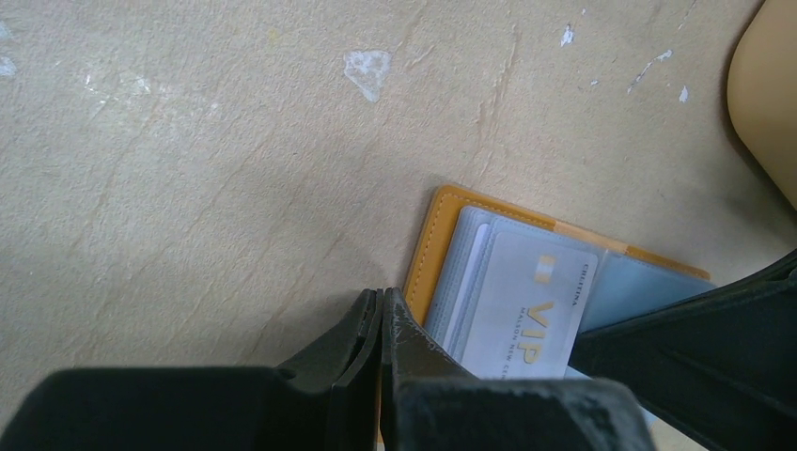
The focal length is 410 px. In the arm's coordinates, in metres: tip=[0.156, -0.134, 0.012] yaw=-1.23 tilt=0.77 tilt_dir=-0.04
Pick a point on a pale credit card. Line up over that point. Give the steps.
Pale credit card: pixel (529, 300)
Where the gripper would land: (379, 293)
Error right in the picture ≈ 0.057 m
Error up in the picture ≈ -0.004 m
Picture right, in the arm's axes = (cos(yaw), sin(yaw)) = (cos(-1.23), sin(-1.23)) = (0.334, -0.942)
Picture up, in the arm's axes = (-sin(yaw), cos(yaw)) = (0.942, 0.334)
Move = error right × picture right + error up × picture up = 0.057 × (0.334, -0.942) + (-0.004) × (0.942, 0.334) = (0.015, -0.055) m
Target = tip + move = (0.156, -0.134) + (0.015, -0.055) = (0.171, -0.189) m
Distance to move = √(0.015² + (-0.055)²) = 0.057 m
Lined up to begin with (within 0.02 m)? 0.057 ≥ 0.02, so no
